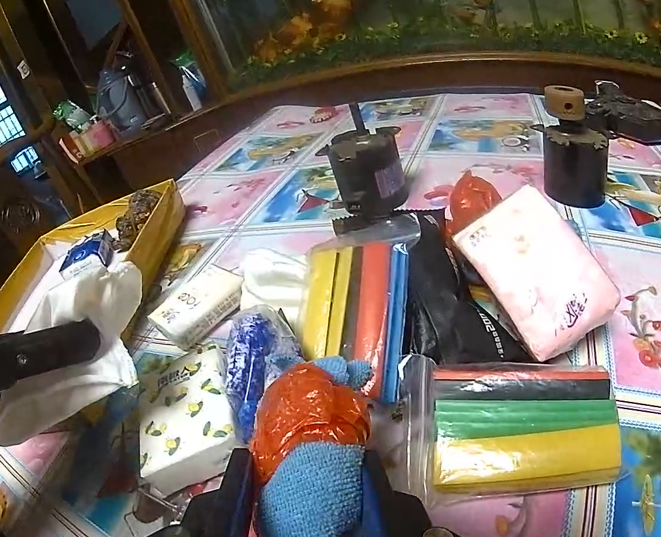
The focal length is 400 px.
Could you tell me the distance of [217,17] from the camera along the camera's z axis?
137.8cm

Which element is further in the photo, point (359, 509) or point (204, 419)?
point (204, 419)

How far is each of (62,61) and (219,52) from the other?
114.7 centimetres

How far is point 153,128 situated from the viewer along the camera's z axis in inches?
60.18

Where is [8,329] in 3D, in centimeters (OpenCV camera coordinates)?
(-38.8, 5.1, 36.7)

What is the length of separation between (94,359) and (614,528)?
0.240 metres

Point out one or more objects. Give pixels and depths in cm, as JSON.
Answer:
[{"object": "orange plastic wrap", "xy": [308, 421], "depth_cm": 10.5}, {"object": "lemon-print pack", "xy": [184, 421], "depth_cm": 17.3}, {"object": "pink tissue pack", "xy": [536, 270], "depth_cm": 17.7}, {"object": "blue cloth", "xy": [311, 512], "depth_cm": 8.7}]

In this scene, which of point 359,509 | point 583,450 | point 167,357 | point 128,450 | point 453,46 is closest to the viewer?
point 359,509

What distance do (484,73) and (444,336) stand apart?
125.3cm

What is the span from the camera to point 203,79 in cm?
153.0

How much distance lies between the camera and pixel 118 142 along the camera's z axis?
1656 millimetres

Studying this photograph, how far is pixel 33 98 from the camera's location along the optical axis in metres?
1.665

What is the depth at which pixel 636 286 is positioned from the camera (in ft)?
0.668

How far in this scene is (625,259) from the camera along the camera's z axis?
0.225 m

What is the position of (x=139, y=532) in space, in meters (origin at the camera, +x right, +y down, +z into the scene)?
(-0.096, 0.129, 0.152)

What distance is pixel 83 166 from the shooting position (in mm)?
1840

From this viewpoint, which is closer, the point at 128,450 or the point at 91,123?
the point at 128,450

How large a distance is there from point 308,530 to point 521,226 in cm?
16.9
